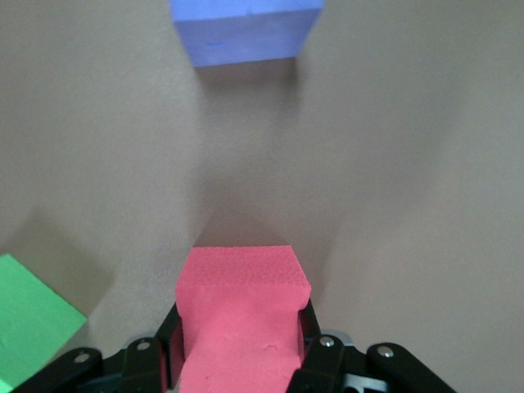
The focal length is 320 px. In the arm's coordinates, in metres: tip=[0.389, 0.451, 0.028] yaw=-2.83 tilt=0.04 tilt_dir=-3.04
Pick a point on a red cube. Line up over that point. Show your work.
Red cube: at (239, 315)
Where the gripper would land: (243, 313)
Error right in the image: about -0.001 m
Error up in the image: about 0.012 m
Image right, in the arm's axes = (cos(yaw), sin(yaw)) = (cos(-2.83), sin(-2.83)) = (-0.952, -0.307)
Image up, in the arm's axes = (-sin(yaw), cos(yaw)) = (0.307, -0.952)
Move = error right * image right + error up * image up = -0.001 * (-0.952, -0.307) + 0.012 * (0.307, -0.952) = (0.005, -0.011) m
New position = tip + move = (0.389, 0.451) + (0.005, -0.011) = (0.394, 0.440) m
Distance to move = sqrt(0.005^2 + (-0.011)^2) = 0.012 m
Lined up already (within 0.02 m)? 0.012 < 0.02, so yes
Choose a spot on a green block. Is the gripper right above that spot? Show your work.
Green block: at (29, 327)
Where the gripper would land: (243, 313)
Error right in the image: about -0.104 m
Error up in the image: about -0.001 m
Image right, in the arm's axes = (cos(yaw), sin(yaw)) = (cos(-2.83), sin(-2.83)) = (-0.952, -0.307)
Image up, in the arm's axes = (-sin(yaw), cos(yaw)) = (0.307, -0.952)
Move = error right * image right + error up * image up = -0.104 * (-0.952, -0.307) + (-0.001) * (0.307, -0.952) = (0.099, 0.033) m
New position = tip + move = (0.389, 0.451) + (0.099, 0.033) = (0.488, 0.484) m
Distance to move = sqrt(0.099^2 + 0.033^2) = 0.104 m
Lined up (within 0.02 m)? 0.104 >= 0.02, so no
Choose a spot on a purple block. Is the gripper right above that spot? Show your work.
Purple block: at (246, 29)
Where the gripper would land: (243, 313)
Error right in the image: about 0.005 m
Error up in the image: about 0.135 m
Image right, in the arm's axes = (cos(yaw), sin(yaw)) = (cos(-2.83), sin(-2.83)) = (-0.952, -0.307)
Image up, in the arm's axes = (-sin(yaw), cos(yaw)) = (0.307, -0.952)
Move = error right * image right + error up * image up = 0.005 * (-0.952, -0.307) + 0.135 * (0.307, -0.952) = (0.037, -0.130) m
New position = tip + move = (0.389, 0.451) + (0.037, -0.130) = (0.426, 0.321) m
Distance to move = sqrt(0.037^2 + (-0.130)^2) = 0.135 m
Lined up (within 0.02 m)? 0.135 >= 0.02, so no
